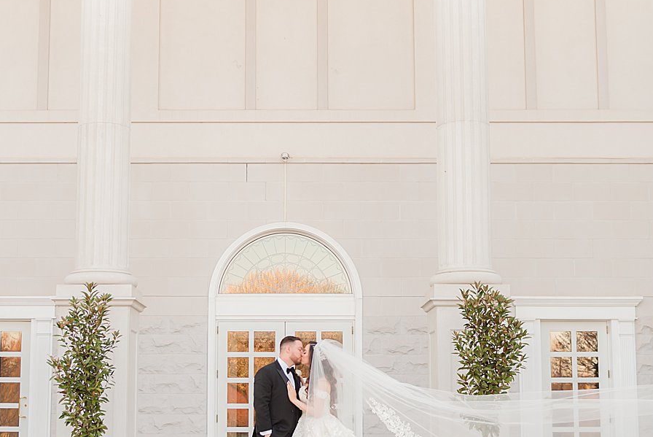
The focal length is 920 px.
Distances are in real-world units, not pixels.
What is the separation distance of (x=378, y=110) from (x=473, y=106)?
300 centimetres

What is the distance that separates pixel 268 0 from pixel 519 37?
156 inches

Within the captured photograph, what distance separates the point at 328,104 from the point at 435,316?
4517mm

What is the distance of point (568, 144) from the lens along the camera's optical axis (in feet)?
46.2

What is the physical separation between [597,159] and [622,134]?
58cm

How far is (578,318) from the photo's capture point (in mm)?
13650

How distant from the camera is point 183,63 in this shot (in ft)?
47.1

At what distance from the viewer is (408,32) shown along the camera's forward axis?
47.4 feet

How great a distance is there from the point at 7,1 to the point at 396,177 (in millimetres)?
6654

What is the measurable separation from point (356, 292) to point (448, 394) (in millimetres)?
5760

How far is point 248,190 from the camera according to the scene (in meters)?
14.0

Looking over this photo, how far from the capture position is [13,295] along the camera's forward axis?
13661 mm

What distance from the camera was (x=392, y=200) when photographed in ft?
45.8

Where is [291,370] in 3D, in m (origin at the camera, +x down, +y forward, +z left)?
(1.36, 8.20, 0.31)

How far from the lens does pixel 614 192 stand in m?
14.0

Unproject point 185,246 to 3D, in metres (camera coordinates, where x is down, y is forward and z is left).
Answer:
(0.42, 13.81, 2.11)

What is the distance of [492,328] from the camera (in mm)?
10375

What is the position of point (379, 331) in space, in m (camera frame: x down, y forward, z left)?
(1.67, 13.63, -0.78)
